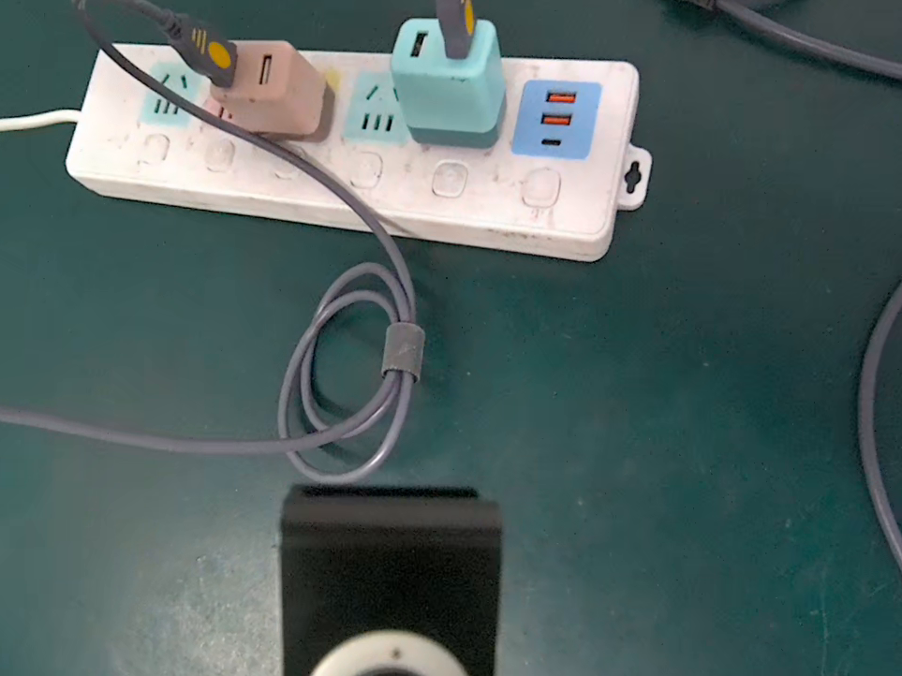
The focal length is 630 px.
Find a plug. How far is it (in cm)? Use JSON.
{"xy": [451, 93], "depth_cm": 26.2}
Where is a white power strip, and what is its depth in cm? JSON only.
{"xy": [532, 194], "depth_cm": 28.0}
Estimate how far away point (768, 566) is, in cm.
25.0
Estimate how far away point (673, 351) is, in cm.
27.6
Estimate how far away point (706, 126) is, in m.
0.291
